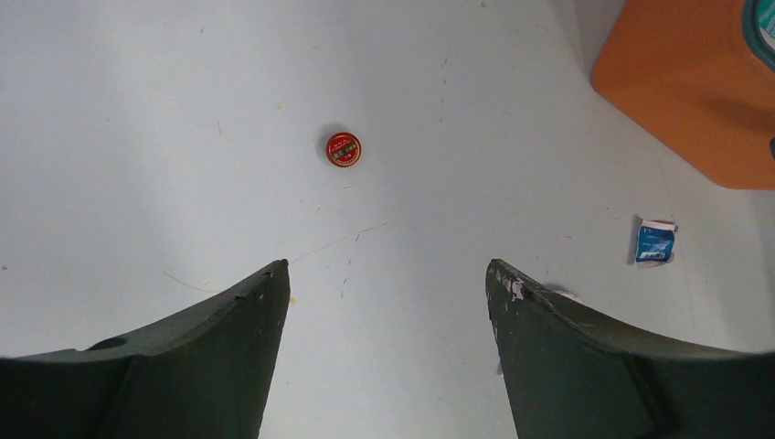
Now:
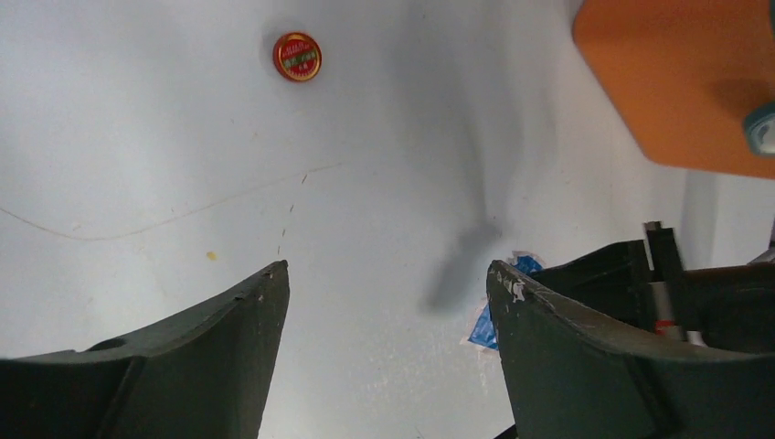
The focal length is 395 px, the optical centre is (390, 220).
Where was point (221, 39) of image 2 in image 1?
[290, 147]
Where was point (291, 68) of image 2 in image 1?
[338, 158]
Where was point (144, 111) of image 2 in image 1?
[243, 202]
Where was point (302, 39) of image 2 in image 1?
[345, 137]
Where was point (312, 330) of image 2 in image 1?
[374, 361]
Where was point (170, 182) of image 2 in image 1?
[261, 249]
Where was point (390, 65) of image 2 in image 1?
[418, 142]
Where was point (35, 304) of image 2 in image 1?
hidden
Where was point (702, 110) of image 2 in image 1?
[740, 134]
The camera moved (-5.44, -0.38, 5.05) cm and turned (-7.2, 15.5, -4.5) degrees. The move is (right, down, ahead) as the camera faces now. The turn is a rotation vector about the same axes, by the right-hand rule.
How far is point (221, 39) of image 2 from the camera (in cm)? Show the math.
Same point in image 1: (290, 147)
Lens distortion: small
With the camera's turn undone = (290, 147) rotated by (7.2, -15.5, 4.5) degrees = (168, 68)
Disparity in x = 168 − 221 = -53 px
Pixels from centre = 168 − 390 = -222 px
Depth = (focal length × move right − pixels from centre × move ahead) / disparity = (395 × (-5.44) − (-222) × 5.05) / (-53) = (-2148.8 − (-1121.1)) / (-53) = -1027.7 / (-53) = 19.4 cm
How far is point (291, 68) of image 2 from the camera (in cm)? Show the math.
Same point in image 1: (338, 158)
Lens distortion: small
With the camera's turn undone = (338, 158) rotated by (7.2, -15.5, 4.5) degrees = (227, 90)
Disparity in x = 227 − 291 = -64 px
Pixels from centre = 227 − 390 = -163 px
Depth = (focal length × move right − pixels from centre × move ahead) / disparity = (395 × (-5.44) − (-163) × 5.05) / (-64) = (-2148.8 − (-823.15)) / (-64) = -1325.65 / (-64) = 20.7 cm
